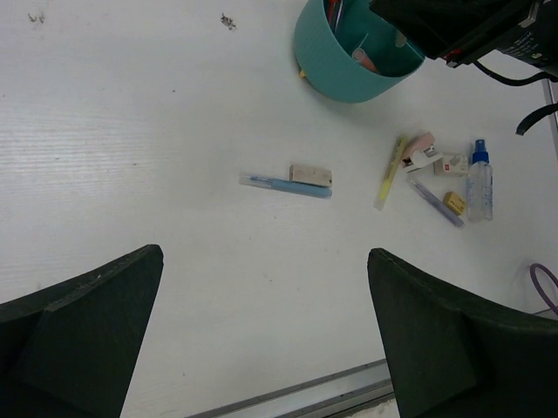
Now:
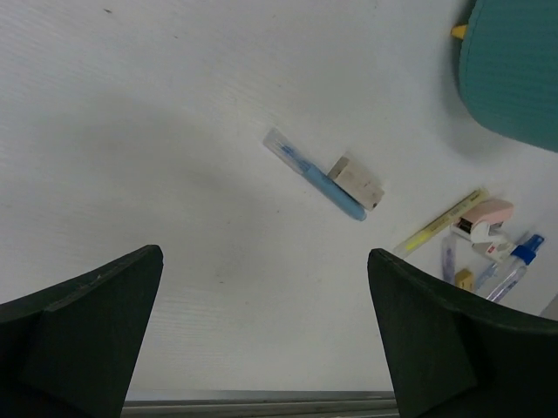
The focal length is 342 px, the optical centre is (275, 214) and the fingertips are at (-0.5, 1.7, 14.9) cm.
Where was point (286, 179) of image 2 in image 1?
[265, 195]
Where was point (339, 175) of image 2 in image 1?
[293, 175]
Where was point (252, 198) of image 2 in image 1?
[252, 216]
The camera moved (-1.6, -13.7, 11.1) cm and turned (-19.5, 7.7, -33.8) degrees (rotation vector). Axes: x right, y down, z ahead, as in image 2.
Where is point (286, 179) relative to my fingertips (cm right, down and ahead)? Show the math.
Match in image 1: (265, 195)
Lens distortion: small
Corrected for the turn = (265, 195) rotated by (19.5, -7.7, 33.8) degrees = (267, 61)
Disparity in y = 61 − 179 = -118 px
Pixels from centre = 61 − 214 = -153 px
Depth = (focal length × move down − pixels from centre × move ahead) ÷ disparity = (342 × (-13.7) − (-153) × 11.1) ÷ (-118) = (-4685.4 − (-1698.3)) ÷ (-118) = -2987.1 ÷ (-118) = 25.3 cm
Right of the camera = (x − centre x) × depth ÷ focal length = (286 − 275) × 25.3 ÷ 342 = 0.8 cm
Down from the camera = (y − centre y) × depth ÷ focal length = (179 − 214) × 25.3 ÷ 342 = -2.6 cm
From the fingertips = (right, down, depth) − fingertips = (0.8, -2.6, 25.3) − (-0.5, 1.7, 14.9) = (1.3, -4.3, 10.4) cm
Would the fingertips close on that exact spot? no
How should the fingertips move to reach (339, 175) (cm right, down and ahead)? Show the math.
Match in image 1: (293, 175)
Lens distortion: small
Corrected for the turn = (293, 175) rotated by (19.5, -7.7, 33.8) degrees = (305, 60)
Disparity in y = 60 − 175 = -115 px
Pixels from centre = 60 − 214 = -154 px
Depth = (focal length × move down − pixels from centre × move ahead) ÷ disparity = (342 × (-13.7) − (-154) × 11.1) ÷ (-115) = (-4685.4 − (-1709.4)) ÷ (-115) = -2976 ÷ (-115) = 25.9 cm
Right of the camera = (x − centre x) × depth ÷ focal length = (339 − 275) × 25.9 ÷ 342 = 4.8 cm
Down from the camera = (y − centre y) × depth ÷ focal length = (175 − 214) × 25.9 ÷ 342 = -3.0 cm
From the fingertips = (right, down, depth) − fingertips = (4.8, -3.0, 25.9) − (-0.5, 1.7, 14.9) = (5.3, -4.7, 11.0) cm
Would the fingertips close on that exact spot? no
